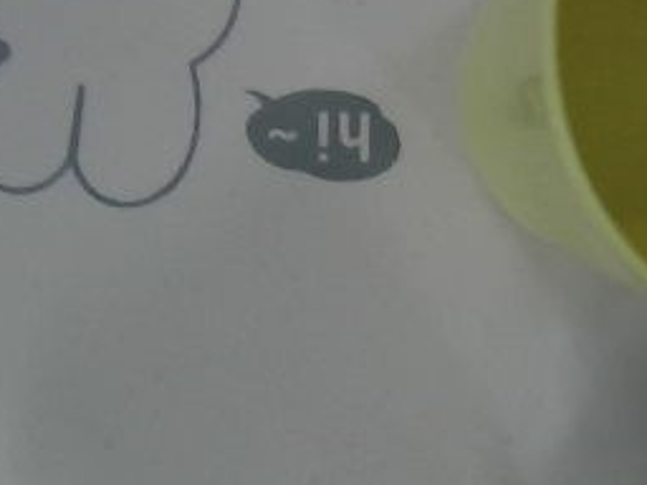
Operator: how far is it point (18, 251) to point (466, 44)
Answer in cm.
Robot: About 9.0 centimetres
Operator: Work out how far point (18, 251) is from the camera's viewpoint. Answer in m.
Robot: About 0.210 metres
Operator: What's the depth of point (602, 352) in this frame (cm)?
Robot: About 22.5 centimetres
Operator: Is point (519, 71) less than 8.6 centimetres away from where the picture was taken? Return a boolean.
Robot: False
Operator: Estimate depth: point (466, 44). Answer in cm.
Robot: About 21.9 centimetres
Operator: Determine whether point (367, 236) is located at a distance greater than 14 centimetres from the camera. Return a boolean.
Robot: True
